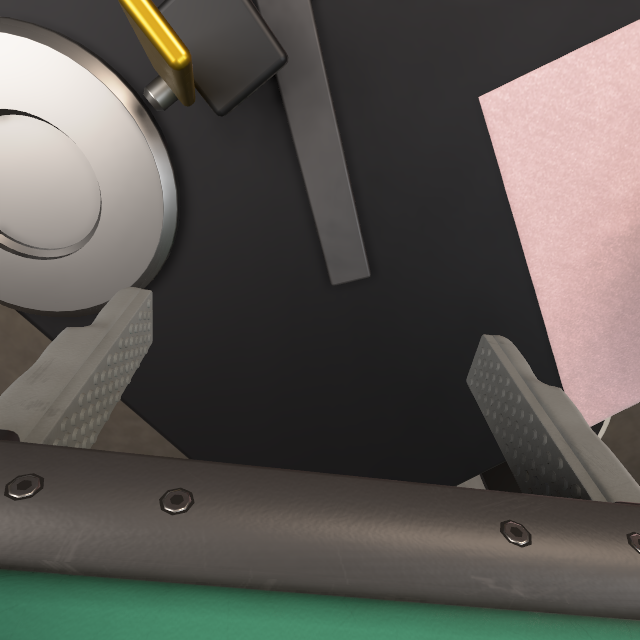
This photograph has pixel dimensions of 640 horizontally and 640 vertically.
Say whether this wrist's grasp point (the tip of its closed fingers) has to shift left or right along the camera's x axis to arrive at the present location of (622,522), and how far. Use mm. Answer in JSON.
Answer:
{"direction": "right", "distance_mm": 50}

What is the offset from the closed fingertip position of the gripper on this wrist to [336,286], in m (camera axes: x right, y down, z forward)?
(0.016, -0.037, 0.284)

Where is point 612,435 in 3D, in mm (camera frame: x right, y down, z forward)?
(928, 367, 1525)

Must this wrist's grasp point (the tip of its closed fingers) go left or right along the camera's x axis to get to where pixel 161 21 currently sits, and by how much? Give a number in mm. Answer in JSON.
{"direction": "left", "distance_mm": 58}

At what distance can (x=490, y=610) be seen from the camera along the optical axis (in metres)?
0.06

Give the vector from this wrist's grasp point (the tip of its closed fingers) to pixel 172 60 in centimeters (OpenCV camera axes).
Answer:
(-5.6, -10.5, 1.9)

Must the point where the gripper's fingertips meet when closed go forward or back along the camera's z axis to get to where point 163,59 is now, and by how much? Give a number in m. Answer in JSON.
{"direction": "forward", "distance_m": 0.021}

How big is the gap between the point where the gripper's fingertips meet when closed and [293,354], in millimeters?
320

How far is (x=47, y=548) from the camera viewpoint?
59mm

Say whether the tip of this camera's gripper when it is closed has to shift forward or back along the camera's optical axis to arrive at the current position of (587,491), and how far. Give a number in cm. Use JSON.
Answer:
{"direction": "back", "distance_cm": 6.2}

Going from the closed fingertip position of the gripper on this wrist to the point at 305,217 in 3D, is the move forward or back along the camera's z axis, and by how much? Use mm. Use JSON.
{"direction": "forward", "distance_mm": 253}

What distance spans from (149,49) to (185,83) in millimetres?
20

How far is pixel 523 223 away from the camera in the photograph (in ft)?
1.39

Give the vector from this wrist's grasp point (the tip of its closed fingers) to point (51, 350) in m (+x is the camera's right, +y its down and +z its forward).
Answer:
(-0.064, 0.001, -0.048)

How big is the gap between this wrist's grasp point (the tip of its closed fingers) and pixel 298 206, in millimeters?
269

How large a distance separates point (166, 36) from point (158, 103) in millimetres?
144

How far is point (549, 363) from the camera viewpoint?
49.3cm

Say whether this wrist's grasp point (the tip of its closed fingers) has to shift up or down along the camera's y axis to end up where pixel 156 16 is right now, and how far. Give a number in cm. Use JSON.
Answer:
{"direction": "up", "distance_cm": 11.8}

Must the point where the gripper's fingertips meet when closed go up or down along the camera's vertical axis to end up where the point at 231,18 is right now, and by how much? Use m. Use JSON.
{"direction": "up", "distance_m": 0.189}
